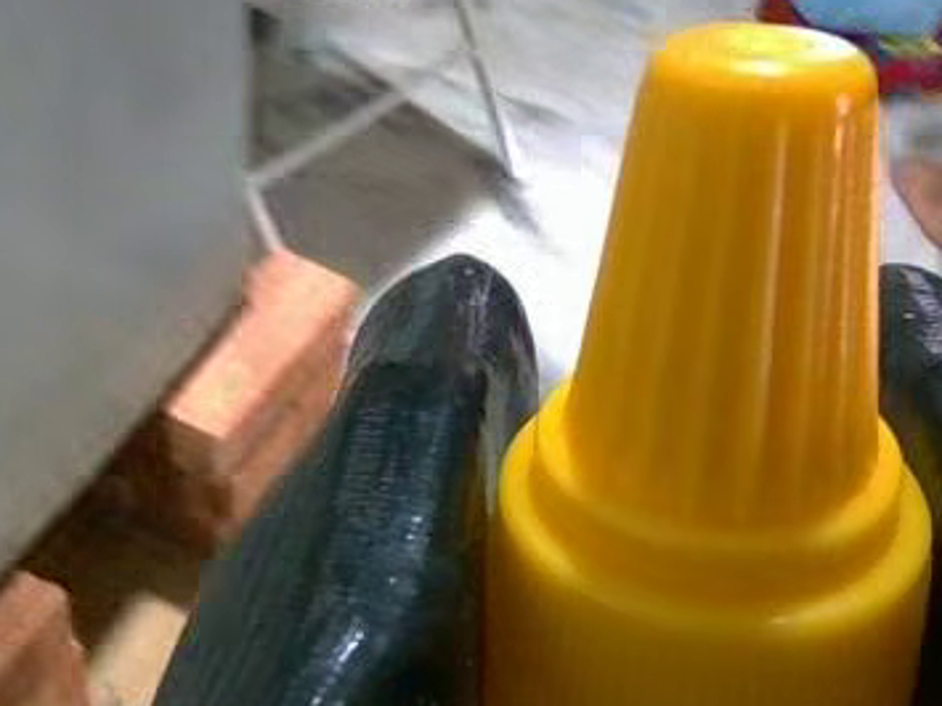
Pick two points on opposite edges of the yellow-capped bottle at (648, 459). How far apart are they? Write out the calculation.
Physical span ≈ 2.7 cm
Opposite edges: (507, 452), (910, 473)
Apparent span = √((910 − 507)² + (473 − 452)²) = 404 px
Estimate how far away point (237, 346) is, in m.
0.851
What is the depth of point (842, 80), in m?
0.061
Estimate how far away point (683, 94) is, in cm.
6.1
